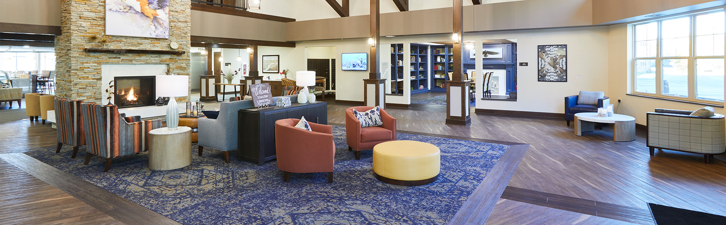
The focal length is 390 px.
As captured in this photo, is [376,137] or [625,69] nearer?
[376,137]

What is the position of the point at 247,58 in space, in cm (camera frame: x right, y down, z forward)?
(-502, -232, 1675)

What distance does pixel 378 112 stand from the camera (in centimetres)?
595

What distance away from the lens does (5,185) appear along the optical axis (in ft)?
13.8

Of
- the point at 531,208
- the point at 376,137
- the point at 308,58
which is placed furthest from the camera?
the point at 308,58

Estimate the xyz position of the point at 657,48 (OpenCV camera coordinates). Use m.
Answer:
(5.54, -1.21, 7.29)

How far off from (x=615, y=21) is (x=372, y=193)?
6.74 metres

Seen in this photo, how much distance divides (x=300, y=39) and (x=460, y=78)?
6.47 metres

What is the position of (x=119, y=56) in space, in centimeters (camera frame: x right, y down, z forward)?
(-539, -123, 855)

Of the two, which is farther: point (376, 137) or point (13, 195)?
point (376, 137)

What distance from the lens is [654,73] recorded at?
7406 millimetres

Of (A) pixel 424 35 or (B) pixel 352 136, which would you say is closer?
(B) pixel 352 136

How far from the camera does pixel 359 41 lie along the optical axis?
12680 millimetres

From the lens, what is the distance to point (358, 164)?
5043mm

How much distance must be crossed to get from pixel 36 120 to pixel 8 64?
47.4 ft

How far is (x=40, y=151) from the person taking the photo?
5828 mm

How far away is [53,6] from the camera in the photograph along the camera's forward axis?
7895mm

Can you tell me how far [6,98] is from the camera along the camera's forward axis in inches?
454

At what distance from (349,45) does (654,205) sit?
1039 centimetres

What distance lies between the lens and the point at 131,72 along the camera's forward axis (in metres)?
8.92

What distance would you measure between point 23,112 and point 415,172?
451 inches

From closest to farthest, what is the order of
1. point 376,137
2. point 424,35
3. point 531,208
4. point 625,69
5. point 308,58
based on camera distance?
point 531,208, point 376,137, point 625,69, point 424,35, point 308,58

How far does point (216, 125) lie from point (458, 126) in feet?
16.8
